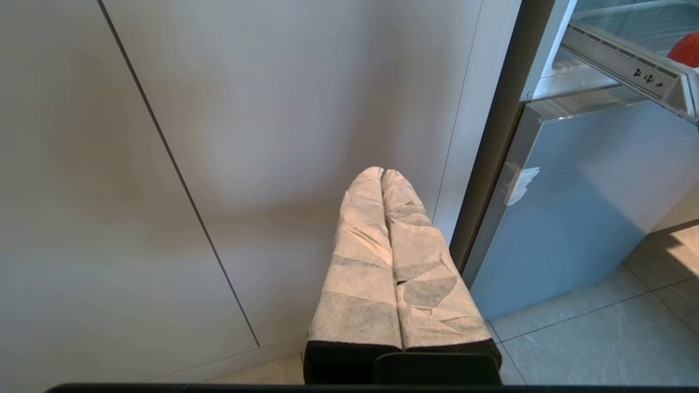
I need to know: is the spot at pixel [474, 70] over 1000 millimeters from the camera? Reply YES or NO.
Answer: NO
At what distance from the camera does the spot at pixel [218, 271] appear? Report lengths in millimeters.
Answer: 713 millimeters
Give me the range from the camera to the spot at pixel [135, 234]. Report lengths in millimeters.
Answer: 585 millimeters
